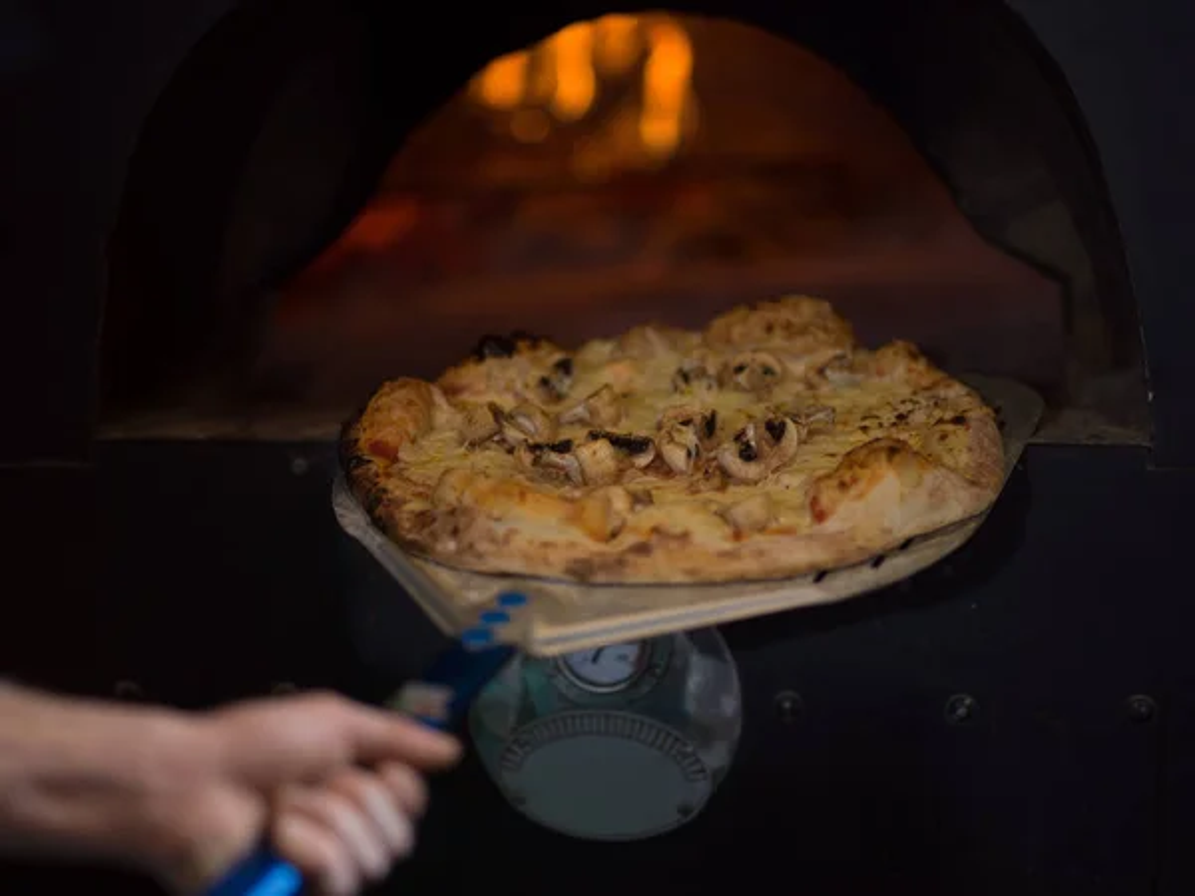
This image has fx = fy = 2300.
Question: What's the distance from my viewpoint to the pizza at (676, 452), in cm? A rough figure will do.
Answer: 108 cm, roughly.

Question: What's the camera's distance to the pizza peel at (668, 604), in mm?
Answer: It's about 974 mm away.

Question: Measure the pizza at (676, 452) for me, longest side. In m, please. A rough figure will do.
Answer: I'd guess 0.31 m.

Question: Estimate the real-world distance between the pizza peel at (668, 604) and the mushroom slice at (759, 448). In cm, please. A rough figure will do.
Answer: 13 cm

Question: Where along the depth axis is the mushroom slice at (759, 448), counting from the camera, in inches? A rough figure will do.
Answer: That's 43 in.

